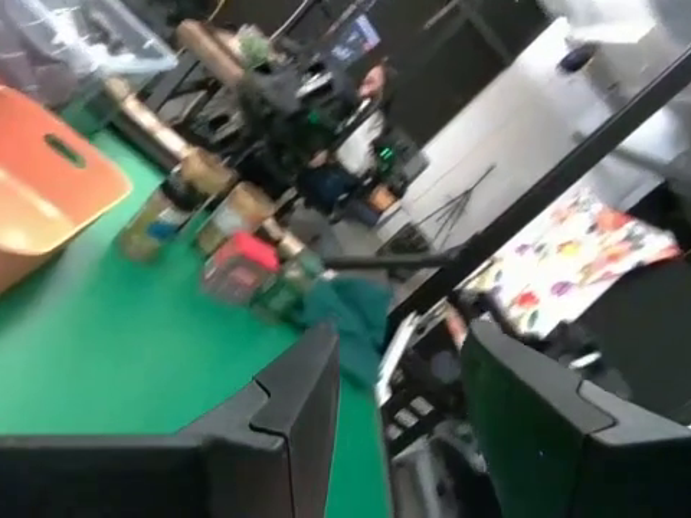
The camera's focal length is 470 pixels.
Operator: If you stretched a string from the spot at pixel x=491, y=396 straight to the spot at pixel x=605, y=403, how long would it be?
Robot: My estimate is 2.3 cm.
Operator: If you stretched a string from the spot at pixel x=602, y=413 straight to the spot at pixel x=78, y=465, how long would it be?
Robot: My estimate is 6.1 cm.
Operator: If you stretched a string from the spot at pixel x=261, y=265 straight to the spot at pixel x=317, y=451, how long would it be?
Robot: My estimate is 52.7 cm.
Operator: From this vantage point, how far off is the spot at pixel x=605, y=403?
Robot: Looks like 6.4 cm.
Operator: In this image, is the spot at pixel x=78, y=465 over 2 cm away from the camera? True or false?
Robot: true
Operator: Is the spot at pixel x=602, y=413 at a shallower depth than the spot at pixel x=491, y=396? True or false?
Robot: true
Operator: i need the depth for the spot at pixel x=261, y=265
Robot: Estimated at 59.3 cm.
